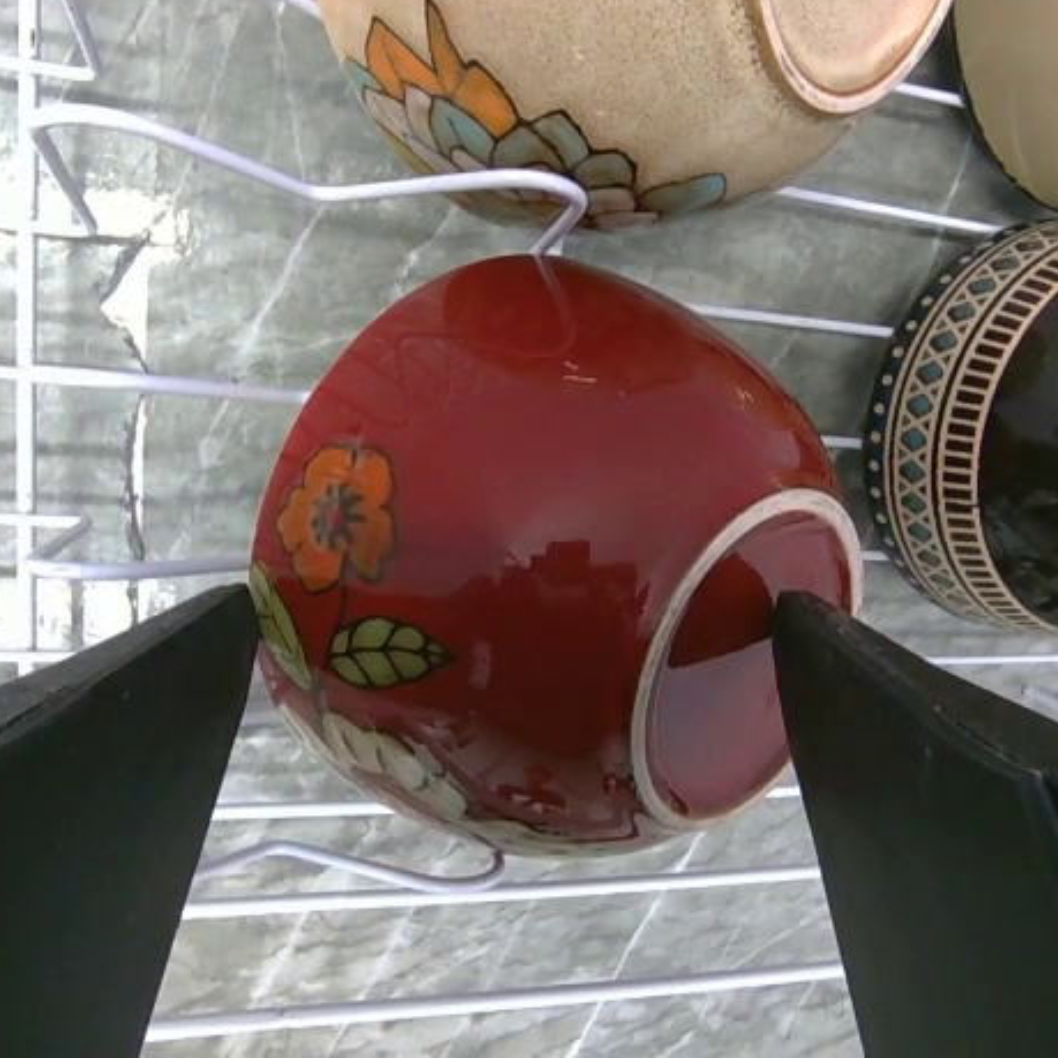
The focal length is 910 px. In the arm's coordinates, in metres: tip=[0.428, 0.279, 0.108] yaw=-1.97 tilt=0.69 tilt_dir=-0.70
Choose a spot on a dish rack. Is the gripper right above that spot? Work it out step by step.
Dish rack: at (243, 849)
Spot straight below the gripper: (508, 612)
Gap right in the image ≈ -0.057 m
Gap up in the image ≈ -0.094 m
Image right, in the arm's axes = (cos(yaw), sin(yaw)) = (cos(-1.97), sin(-1.97)) = (-0.389, -0.921)
Image up, in the arm's axes = (-sin(yaw), cos(yaw)) = (0.921, -0.389)
Move = gap right · image right + gap up · image up = -0.057 · (-0.389, -0.921) + (-0.094) · (0.921, -0.389) = (-0.064, 0.089) m
Goal = tip + move = (0.428, 0.279) + (-0.064, 0.089) = (0.364, 0.368) m
Distance to move = √((-0.064)² + 0.089²) = 0.110 m
Lined up (within 0.02 m)? 0.110 ≥ 0.02, so no
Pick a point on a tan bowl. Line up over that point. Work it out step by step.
Tan bowl: at (674, 79)
Spot straight below the gripper: (508, 612)
Gap right in the image ≈ 0.021 m
Gap up in the image ≈ 0.081 m
Image right, in the arm's axes = (cos(yaw), sin(yaw)) = (cos(-1.97), sin(-1.97)) = (-0.389, -0.921)
Image up, in the arm's axes = (-sin(yaw), cos(yaw)) = (0.921, -0.389)
Move = gap right · image right + gap up · image up = 0.021 · (-0.389, -0.921) + 0.081 · (0.921, -0.389) = (0.066, -0.051) m
Goal = tip + move = (0.428, 0.279) + (0.066, -0.051) = (0.494, 0.228) m
Distance to move = √(0.066² + (-0.051)²) = 0.083 m
Lined up to begin with (within 0.02 m)? 0.083 ≥ 0.02, so no
